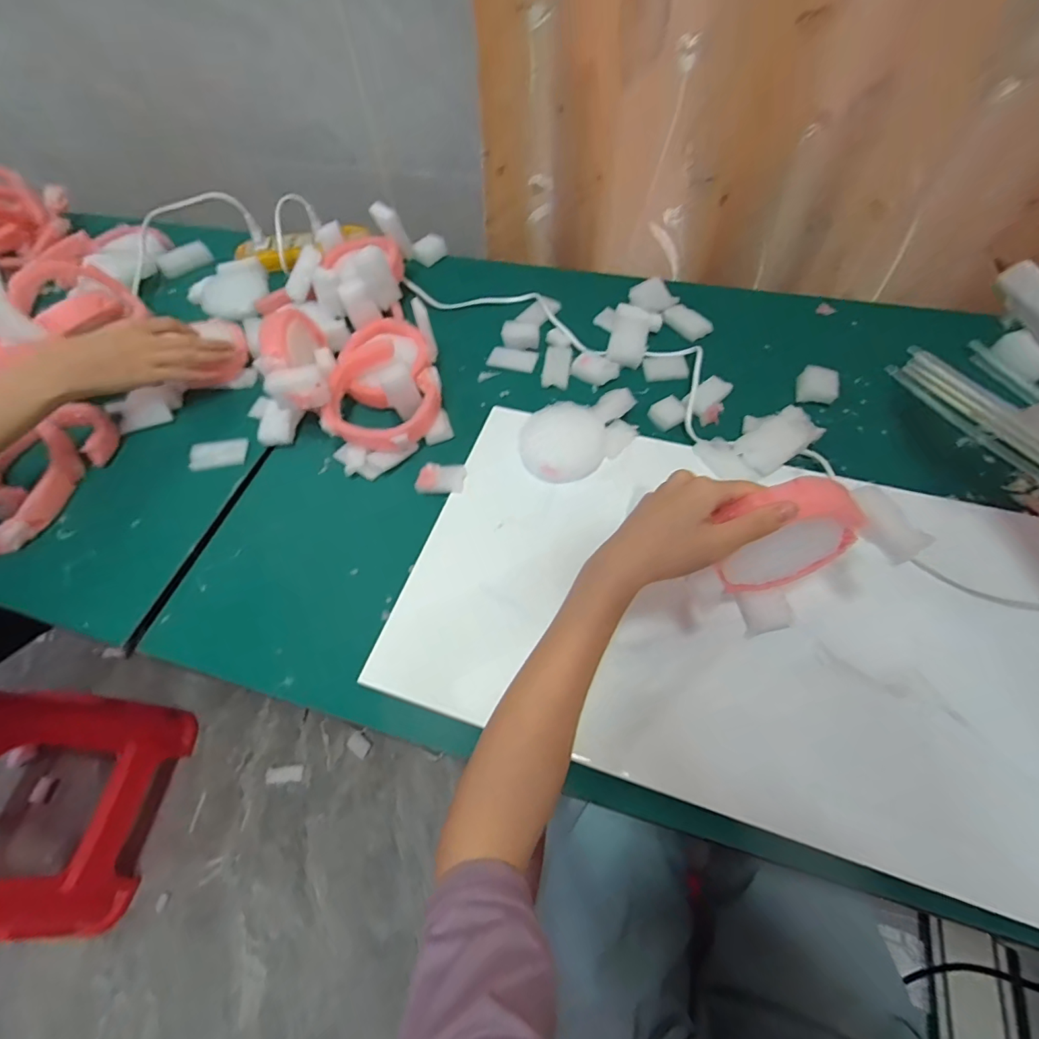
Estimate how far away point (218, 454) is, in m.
0.500
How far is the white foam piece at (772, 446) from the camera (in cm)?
45.7
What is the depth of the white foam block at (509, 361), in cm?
55.6
